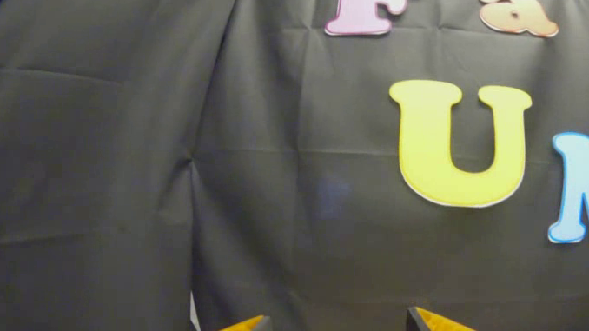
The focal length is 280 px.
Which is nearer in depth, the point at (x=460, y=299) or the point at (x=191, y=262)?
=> The point at (x=460, y=299)
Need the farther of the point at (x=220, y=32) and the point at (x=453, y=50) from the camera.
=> The point at (x=220, y=32)
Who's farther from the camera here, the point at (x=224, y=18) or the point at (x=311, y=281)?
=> The point at (x=224, y=18)
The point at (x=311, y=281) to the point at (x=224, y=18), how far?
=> 97.6 centimeters
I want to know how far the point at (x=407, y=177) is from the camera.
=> 57.8 centimeters
